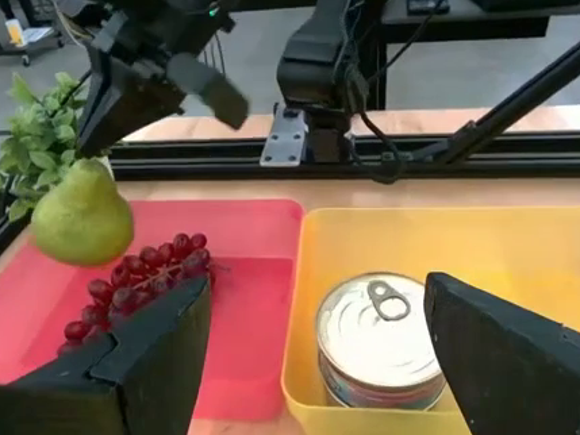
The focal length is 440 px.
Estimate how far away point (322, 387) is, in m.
0.323
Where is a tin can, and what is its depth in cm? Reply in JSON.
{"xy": [380, 372], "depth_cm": 24.7}
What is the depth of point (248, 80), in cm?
291.9
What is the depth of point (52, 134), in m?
0.436
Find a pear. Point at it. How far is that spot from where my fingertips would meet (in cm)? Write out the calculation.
Where the fingertips would meet: at (318, 289), depth: about 11.0 cm
Pear: at (80, 216), depth: about 33.6 cm
Ahead = object depth - fingertip depth = 33.6 - 11.0 = 22.6 cm
Right of the fingertips: about -16.2 cm
Down from the fingertips: about -1.6 cm
Straight-line distance = sqrt(ahead^2 + right^2 + down^2) = sqrt(22.6^2 + (-16.2)^2 + (-1.6)^2) = 27.9 cm
